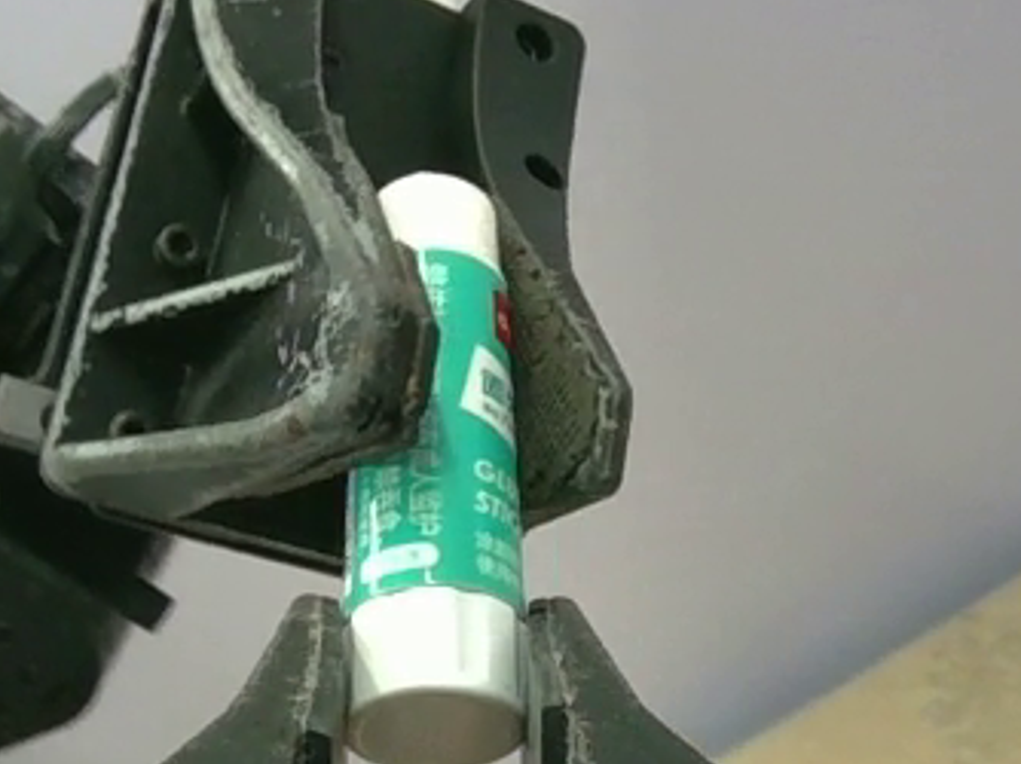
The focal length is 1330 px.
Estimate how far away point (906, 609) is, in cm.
83.7
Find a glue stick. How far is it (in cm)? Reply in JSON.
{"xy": [435, 603], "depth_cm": 12.9}
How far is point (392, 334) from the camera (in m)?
0.130
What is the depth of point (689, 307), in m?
0.739
